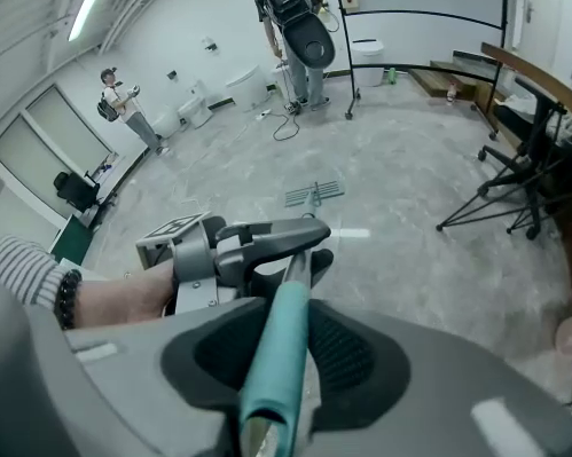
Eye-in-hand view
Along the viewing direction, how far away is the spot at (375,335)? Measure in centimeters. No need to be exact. 6 cm
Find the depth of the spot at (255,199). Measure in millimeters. 1151 mm
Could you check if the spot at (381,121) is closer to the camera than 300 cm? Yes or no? yes
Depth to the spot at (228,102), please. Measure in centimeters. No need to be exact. 279 cm
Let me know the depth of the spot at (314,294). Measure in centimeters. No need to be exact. 73 cm
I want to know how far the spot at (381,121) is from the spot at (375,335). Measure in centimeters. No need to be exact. 163 cm
